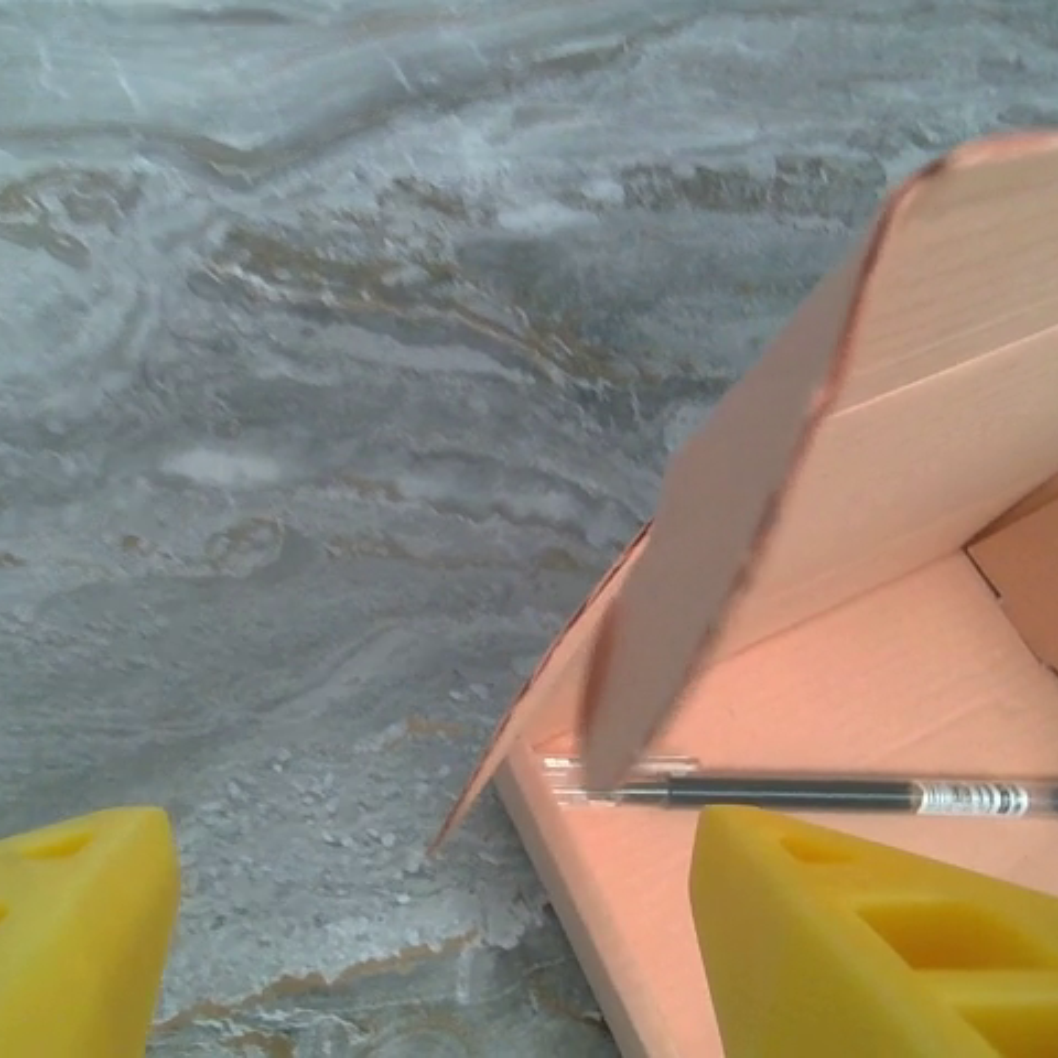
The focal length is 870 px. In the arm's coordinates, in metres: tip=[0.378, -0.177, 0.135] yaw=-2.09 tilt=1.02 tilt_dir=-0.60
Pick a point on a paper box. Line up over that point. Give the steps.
Paper box: pixel (814, 574)
Going straight down, the gripper lands at: (371, 969)
Gap right in the image ≈ 0.093 m
Gap up in the image ≈ 0.075 m
Image right, in the arm's axes = (cos(yaw), sin(yaw)) = (cos(-2.09), sin(-2.09)) = (-0.496, -0.868)
Image up, in the arm's axes = (-sin(yaw), cos(yaw)) = (0.868, -0.496)
Move = gap right × image right + gap up × image up = 0.093 × (-0.496, -0.868) + 0.075 × (0.868, -0.496) = (0.019, -0.118) m
Goal = tip + move = (0.378, -0.177) + (0.019, -0.118) = (0.397, -0.295) m
Length of the move = √(0.019² + (-0.118)²) = 0.120 m
Lined up to begin with (within 0.02 m)? 0.120 ≥ 0.02, so no
